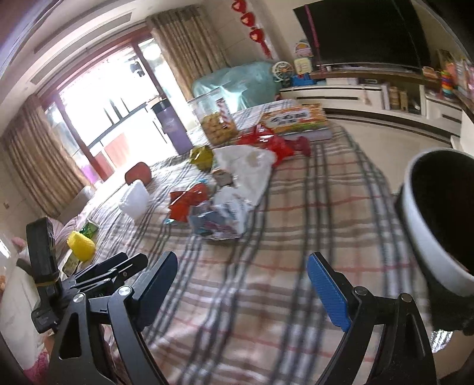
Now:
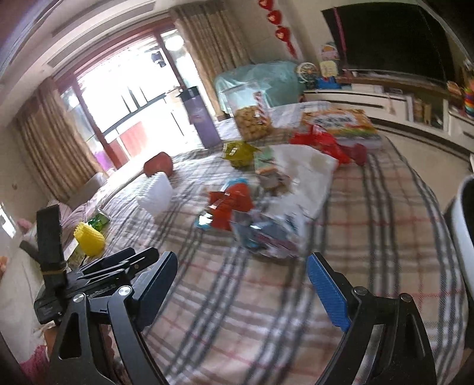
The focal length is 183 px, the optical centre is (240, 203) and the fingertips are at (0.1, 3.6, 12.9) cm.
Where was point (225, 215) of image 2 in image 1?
[183, 210]
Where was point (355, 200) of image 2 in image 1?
[293, 186]
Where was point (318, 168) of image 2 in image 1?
[254, 163]
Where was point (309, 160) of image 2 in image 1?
[245, 157]
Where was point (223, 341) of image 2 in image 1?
[182, 312]
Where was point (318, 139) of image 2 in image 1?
[261, 137]
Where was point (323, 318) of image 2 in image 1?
[252, 287]
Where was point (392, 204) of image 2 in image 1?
[329, 187]
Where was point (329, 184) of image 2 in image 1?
[269, 176]
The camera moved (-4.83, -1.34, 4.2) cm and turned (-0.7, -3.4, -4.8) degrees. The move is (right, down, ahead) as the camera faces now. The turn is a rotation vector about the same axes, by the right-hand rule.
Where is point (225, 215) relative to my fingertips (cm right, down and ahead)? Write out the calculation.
Match in image 1: (183, 210)
Lens distortion: too large to triangulate
Depth by eye ~ 20.7 cm
Right of the camera = (x - centre x) * depth / focal length = (225 - 240) * 20.7 / 183 = -1.7 cm
Down from the camera = (y - centre y) * depth / focal length = (215 - 203) * 20.7 / 183 = 1.4 cm
From the fingertips = (right, down, depth) - fingertips = (-1.7, 1.4, 20.7) - (0.1, 3.6, 12.9) = (-1.8, -2.2, 7.8) cm
Is that point where the fingertips would close? no
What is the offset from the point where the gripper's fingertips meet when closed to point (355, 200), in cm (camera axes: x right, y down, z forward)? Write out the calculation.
Match in image 1: (293, 186)
Lens distortion: too large to triangulate
Depth by eye ~ 17.9 cm
Right of the camera ~ 13.1 cm
Down from the camera ~ -0.4 cm
From the fingertips = (right, down, depth) - fingertips = (13.1, -0.4, 17.9) - (0.1, 3.6, 12.9) = (13.0, -4.0, 5.0) cm
Is that point where the fingertips would close? no
